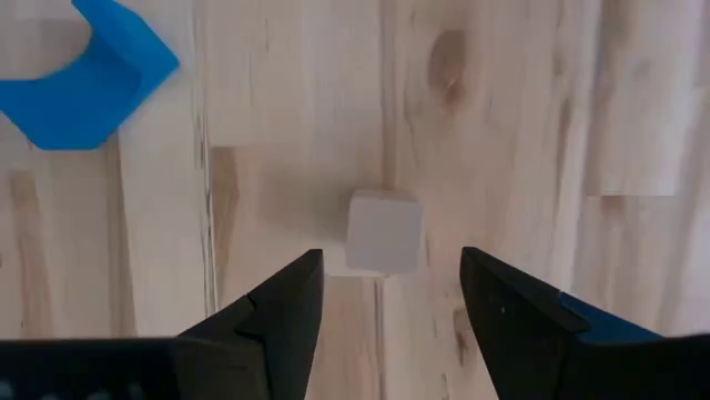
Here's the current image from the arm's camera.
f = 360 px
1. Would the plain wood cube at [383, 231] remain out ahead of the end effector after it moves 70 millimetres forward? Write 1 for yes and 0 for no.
0
